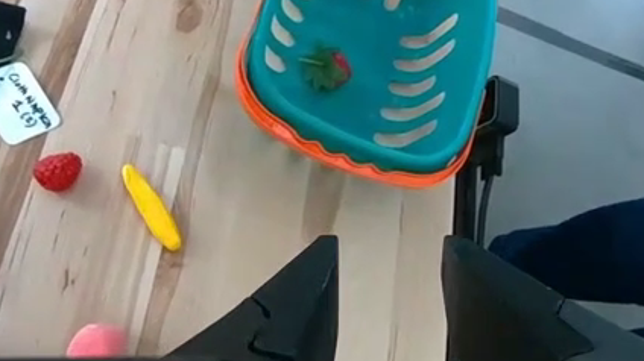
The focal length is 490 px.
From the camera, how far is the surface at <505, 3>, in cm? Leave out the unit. 175.1
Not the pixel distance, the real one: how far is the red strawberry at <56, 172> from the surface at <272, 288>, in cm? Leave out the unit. 28.9
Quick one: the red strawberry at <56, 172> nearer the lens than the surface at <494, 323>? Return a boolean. false
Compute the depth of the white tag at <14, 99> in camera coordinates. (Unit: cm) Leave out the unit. 33.5
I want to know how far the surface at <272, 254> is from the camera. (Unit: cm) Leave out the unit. 36.7
